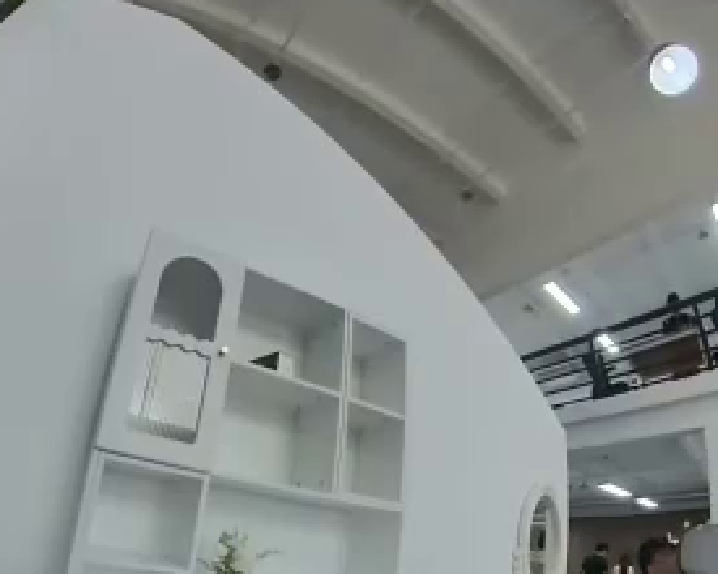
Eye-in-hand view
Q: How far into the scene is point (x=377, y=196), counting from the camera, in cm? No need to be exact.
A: That's 239 cm.
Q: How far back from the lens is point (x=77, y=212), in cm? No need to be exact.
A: Estimated at 116 cm.
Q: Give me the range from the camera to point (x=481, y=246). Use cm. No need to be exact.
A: Close to 641 cm.
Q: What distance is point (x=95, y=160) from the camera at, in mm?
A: I'd estimate 1309 mm.
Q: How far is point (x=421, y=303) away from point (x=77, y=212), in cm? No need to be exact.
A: Close to 165 cm.
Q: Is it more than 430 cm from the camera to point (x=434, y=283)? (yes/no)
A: No
